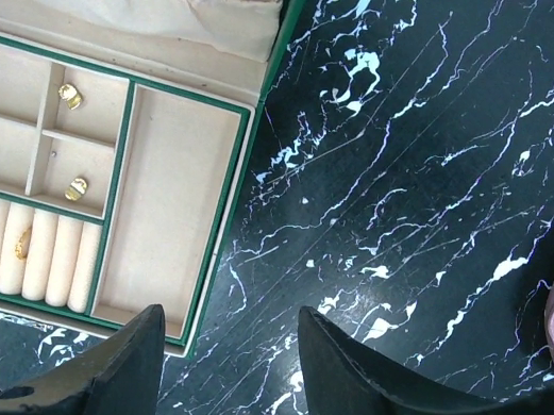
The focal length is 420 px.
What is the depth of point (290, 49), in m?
0.28
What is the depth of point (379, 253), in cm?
32.1
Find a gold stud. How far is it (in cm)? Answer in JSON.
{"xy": [68, 93], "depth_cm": 24.6}
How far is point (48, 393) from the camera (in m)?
0.07
